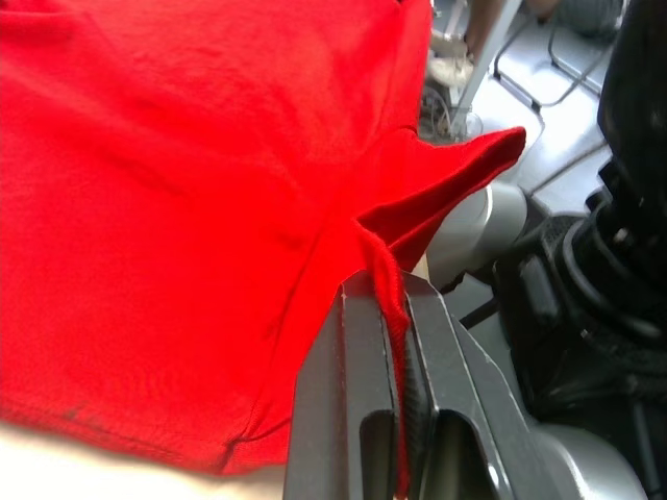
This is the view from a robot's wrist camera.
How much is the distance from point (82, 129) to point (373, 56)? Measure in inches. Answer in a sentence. The distance is about 6.8 in.
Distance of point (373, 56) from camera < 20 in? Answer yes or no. Yes.
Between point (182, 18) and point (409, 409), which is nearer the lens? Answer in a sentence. Point (409, 409) sits closer.
